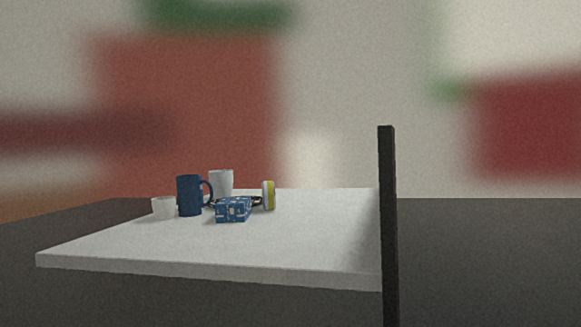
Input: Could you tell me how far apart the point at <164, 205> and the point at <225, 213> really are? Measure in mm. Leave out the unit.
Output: 180
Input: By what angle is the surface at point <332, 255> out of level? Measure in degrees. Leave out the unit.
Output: 0
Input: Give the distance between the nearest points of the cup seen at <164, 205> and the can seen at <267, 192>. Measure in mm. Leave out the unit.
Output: 239
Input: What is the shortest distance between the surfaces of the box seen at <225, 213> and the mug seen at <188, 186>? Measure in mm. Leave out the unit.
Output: 39
